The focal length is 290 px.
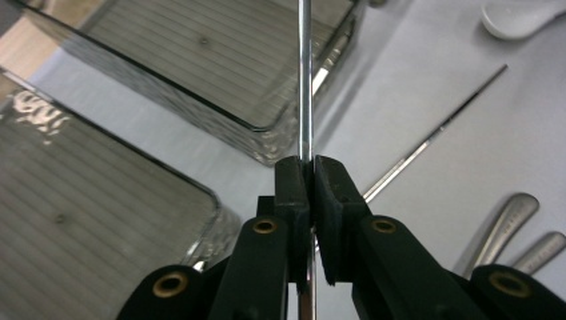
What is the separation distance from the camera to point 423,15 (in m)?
0.28

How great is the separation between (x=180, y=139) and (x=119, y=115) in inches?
2.55

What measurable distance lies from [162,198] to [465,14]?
320 mm

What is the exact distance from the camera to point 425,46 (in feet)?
0.86

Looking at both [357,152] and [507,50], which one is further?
[507,50]

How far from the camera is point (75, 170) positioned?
0.24m

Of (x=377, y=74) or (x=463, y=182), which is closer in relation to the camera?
(x=463, y=182)

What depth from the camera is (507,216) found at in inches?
8.22

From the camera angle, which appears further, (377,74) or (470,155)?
(377,74)

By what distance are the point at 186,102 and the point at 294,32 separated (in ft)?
0.45

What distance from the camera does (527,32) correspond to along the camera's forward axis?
24.6 cm

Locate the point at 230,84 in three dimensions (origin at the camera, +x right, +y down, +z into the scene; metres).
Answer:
(-0.047, -0.068, 0.260)

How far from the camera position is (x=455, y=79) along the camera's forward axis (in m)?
0.25

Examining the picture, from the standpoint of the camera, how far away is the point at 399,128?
240 millimetres

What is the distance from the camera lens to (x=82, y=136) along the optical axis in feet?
0.83

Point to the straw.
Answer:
[305,80]

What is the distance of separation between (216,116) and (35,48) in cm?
25.1

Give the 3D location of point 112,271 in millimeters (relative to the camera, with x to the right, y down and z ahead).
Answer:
(-128, 83, 216)
